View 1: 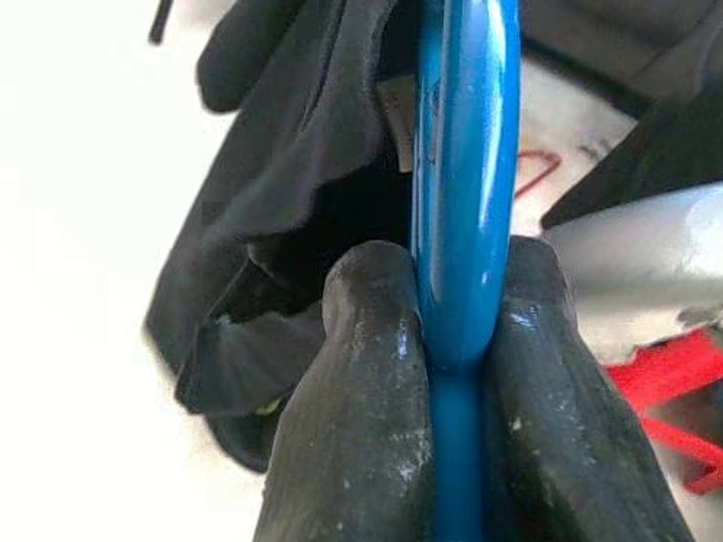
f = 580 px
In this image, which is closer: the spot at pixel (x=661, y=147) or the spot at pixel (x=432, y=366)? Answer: spot at pixel (x=432, y=366)
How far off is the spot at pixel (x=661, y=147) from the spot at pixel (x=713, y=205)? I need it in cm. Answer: 41.2
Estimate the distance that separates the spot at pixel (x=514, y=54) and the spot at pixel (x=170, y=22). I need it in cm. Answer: 116.0
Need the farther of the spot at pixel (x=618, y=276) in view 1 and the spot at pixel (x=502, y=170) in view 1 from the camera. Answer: spot at pixel (x=618, y=276) in view 1
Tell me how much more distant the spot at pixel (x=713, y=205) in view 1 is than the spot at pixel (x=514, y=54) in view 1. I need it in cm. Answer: 24.7
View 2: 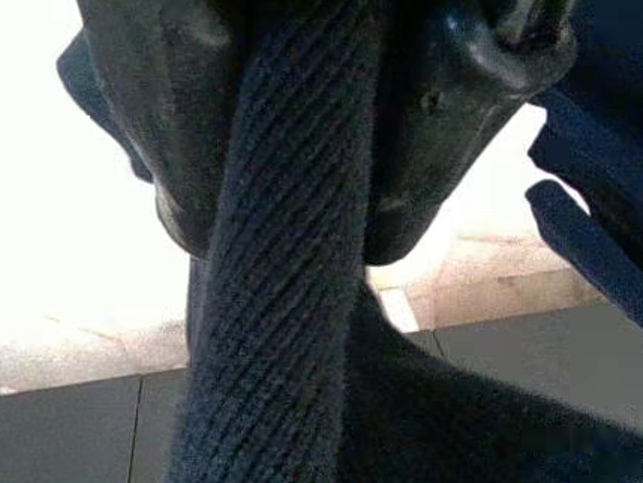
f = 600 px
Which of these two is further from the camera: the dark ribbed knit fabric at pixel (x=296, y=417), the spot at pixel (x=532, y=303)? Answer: spot at pixel (x=532, y=303)
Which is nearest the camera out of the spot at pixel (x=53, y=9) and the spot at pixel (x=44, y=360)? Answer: spot at pixel (x=53, y=9)
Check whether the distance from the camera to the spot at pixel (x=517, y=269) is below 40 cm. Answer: No
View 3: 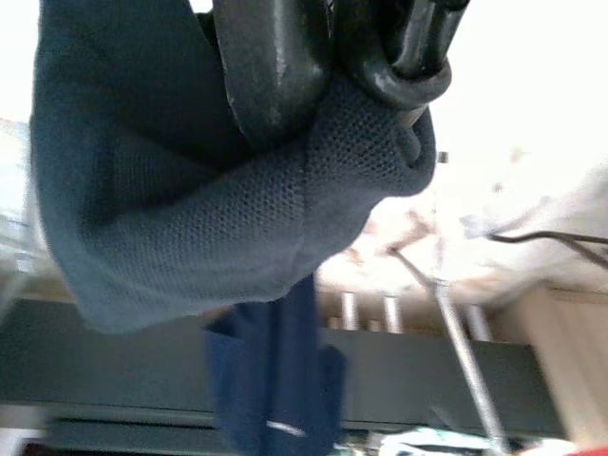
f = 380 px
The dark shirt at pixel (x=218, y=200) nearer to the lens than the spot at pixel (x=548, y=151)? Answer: Yes
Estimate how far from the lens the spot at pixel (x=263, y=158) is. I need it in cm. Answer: 6.5
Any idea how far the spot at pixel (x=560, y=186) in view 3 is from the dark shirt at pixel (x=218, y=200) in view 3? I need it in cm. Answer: 130.6
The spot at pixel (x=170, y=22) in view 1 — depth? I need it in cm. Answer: 107.5
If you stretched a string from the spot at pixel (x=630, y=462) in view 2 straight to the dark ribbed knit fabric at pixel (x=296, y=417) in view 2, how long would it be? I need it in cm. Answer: 3.5
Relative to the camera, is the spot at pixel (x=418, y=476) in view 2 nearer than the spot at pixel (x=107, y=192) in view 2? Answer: Yes
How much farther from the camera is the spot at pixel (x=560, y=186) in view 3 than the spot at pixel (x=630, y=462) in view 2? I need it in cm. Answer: 104.9
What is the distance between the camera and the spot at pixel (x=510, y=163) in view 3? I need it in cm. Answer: 104.8
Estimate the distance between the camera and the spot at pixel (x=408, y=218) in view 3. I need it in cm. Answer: 122.7
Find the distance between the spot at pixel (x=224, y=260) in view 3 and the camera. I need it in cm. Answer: 7.3
